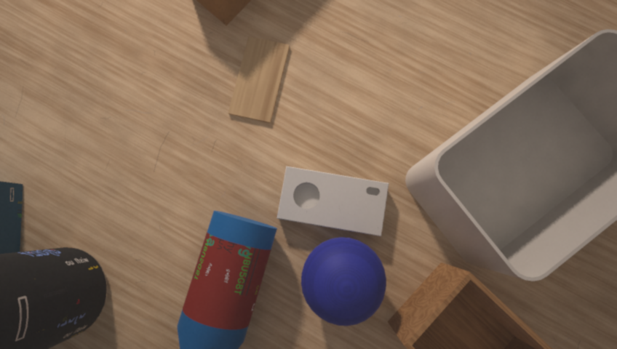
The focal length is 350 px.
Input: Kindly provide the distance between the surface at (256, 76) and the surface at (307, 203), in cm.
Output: 11.0 centimeters
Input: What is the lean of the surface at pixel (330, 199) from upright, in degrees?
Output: 90°
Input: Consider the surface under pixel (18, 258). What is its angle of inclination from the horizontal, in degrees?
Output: 90°
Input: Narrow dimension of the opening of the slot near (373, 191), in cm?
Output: 0.6 centimeters
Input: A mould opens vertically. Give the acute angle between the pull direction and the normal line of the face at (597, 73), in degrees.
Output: 90°
